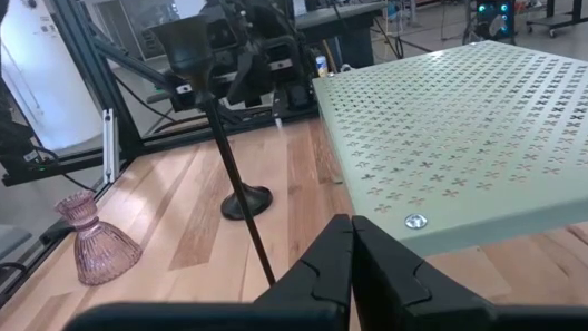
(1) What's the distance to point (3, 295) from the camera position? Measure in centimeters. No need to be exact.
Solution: The distance between the lens and point (3, 295) is 41 centimeters.
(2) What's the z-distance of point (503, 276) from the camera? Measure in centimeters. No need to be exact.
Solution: The depth of point (503, 276) is 28 centimeters.
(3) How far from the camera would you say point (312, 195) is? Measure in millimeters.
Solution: The depth of point (312, 195) is 463 millimeters.
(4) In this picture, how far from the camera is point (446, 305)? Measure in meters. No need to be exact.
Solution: Along the camera's viewing axis, point (446, 305) is 0.06 meters out.
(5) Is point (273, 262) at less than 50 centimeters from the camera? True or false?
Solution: true
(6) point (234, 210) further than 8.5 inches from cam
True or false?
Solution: true
